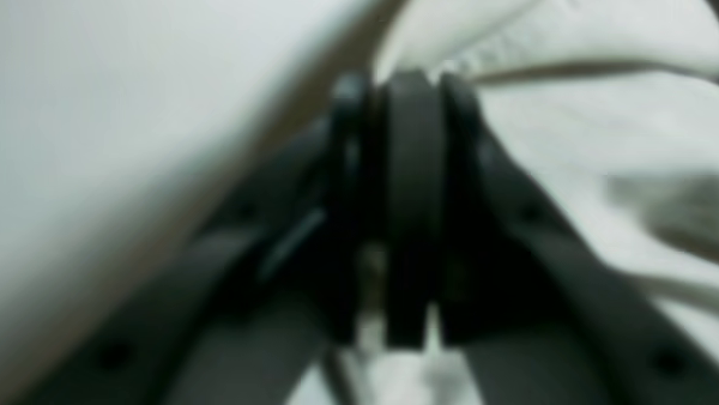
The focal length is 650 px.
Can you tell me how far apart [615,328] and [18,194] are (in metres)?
0.095

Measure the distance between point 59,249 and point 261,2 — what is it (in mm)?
58

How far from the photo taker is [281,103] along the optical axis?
0.422 feet

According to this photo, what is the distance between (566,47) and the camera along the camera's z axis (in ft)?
0.464

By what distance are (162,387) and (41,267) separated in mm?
63

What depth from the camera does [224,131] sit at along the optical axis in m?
0.125

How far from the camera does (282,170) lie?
95 millimetres

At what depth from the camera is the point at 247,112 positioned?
126mm

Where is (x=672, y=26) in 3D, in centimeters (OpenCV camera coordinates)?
(7.6, -4.3, 15.2)

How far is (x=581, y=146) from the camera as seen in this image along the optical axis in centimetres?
14.2

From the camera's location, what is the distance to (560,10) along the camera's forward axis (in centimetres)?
13.9

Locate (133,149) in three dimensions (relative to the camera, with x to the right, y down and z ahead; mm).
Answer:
(-40, -10, 118)

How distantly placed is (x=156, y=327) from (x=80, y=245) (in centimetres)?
5.5

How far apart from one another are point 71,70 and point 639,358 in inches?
3.89

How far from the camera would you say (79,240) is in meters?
0.116

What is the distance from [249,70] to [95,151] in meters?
0.032

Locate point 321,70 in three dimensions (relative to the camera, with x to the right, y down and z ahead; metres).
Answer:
(-0.008, -0.027, 0.131)

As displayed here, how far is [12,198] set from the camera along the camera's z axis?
0.365 feet
